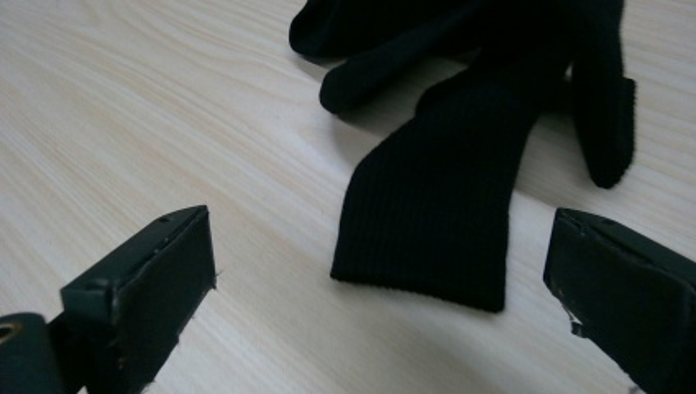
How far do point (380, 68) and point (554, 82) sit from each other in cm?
8.1

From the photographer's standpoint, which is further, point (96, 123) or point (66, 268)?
point (96, 123)

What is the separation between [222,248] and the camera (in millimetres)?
174

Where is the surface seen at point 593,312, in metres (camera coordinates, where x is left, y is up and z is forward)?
(-0.053, -0.025, 0.076)

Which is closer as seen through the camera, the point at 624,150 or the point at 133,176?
the point at 624,150

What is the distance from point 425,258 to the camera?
0.486ft

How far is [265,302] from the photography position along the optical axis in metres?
0.159

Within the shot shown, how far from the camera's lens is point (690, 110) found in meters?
0.172

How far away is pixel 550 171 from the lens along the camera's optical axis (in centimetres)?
16.8

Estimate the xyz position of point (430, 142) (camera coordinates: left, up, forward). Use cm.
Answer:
(-3.7, 2.4, 16.0)

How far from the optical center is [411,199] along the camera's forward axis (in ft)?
0.522

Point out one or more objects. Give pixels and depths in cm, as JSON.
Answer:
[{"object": "ribbed sock cuff", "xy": [435, 204], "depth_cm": 15.8}]

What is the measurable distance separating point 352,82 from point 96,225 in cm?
15.6

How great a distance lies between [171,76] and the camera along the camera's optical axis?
233mm

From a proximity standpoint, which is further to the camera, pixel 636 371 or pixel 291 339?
pixel 291 339

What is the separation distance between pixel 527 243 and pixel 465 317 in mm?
43

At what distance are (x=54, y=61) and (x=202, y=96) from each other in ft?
0.441

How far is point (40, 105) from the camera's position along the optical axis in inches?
9.43
